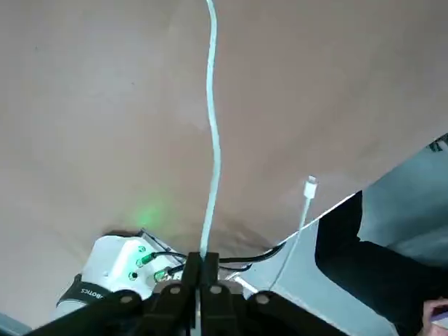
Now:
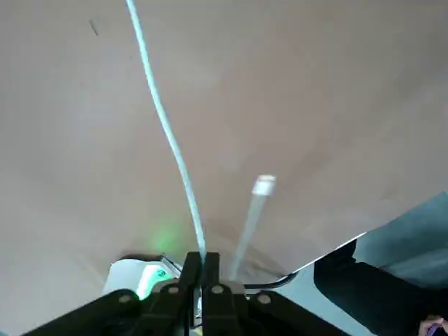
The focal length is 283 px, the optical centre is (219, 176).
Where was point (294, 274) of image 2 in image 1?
[280, 246]
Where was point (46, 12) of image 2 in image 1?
out of view
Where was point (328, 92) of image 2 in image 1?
[293, 34]
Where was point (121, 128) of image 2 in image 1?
[83, 92]
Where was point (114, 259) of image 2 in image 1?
[96, 237]
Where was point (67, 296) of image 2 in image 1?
[58, 276]
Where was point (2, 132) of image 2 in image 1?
out of view
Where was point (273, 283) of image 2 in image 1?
[257, 256]
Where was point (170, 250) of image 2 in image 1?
[151, 224]
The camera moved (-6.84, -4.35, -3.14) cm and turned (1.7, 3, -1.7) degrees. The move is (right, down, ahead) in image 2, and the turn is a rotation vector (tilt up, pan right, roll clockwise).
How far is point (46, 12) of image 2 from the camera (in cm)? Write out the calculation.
Same point in image 1: out of view, so can't triangulate
Depth by eye ≈ 37.2 cm
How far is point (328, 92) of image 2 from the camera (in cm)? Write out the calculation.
Same point in image 1: (293, 34)
Lens distortion: small
Corrected for the turn = (293, 34) rotated by (-1.7, -3, 1.7) degrees = (280, 48)
Shift in x = 280 − 328 = -48 px
Pixels from centre = 280 − 219 = 61 px
Depth = (focal length × move right − pixels from centre × move ahead) ÷ shift = (283 × (-6.84) − 61 × (-3.14)) ÷ (-48) = (-1935.72 − (-191.54)) ÷ (-48) = -1744.18 ÷ (-48) = 36.3 cm
